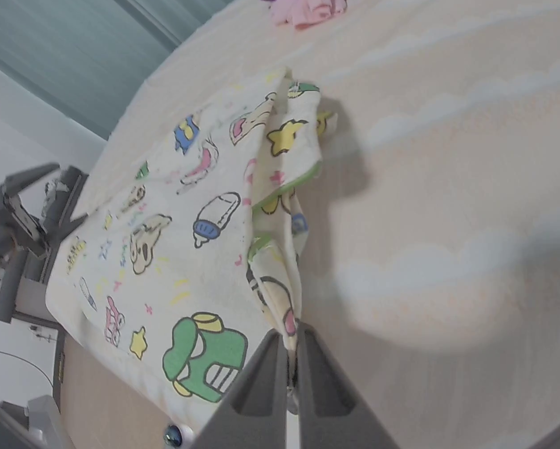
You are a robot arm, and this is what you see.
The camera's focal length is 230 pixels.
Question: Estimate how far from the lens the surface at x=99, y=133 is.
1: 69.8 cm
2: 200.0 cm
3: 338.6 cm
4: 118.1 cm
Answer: 2

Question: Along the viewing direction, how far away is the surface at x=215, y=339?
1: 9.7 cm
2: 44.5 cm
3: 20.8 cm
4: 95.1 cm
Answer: 1

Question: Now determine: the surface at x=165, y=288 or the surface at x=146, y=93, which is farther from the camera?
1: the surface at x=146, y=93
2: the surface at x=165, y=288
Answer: 1

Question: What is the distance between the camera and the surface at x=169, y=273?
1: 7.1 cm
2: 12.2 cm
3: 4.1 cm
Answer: 2

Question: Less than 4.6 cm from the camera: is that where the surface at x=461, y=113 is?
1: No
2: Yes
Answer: 1

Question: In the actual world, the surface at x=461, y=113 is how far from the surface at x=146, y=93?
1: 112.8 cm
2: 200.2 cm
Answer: 1

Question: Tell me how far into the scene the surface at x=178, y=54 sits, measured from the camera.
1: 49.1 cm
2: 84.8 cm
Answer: 2

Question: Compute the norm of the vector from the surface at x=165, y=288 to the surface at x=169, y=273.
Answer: 0.9 cm.

